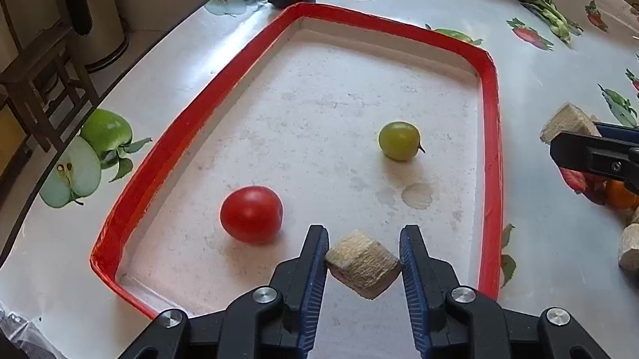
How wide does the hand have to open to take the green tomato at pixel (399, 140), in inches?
I'd estimate 1.1 in.
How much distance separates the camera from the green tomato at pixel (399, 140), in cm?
About 20.5 cm.
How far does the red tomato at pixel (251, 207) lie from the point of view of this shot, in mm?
It's about 153 mm away.
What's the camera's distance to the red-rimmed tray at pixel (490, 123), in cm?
Somewhere near 23.3 cm.
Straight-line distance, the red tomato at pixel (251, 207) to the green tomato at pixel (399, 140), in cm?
Looks like 10.2 cm.
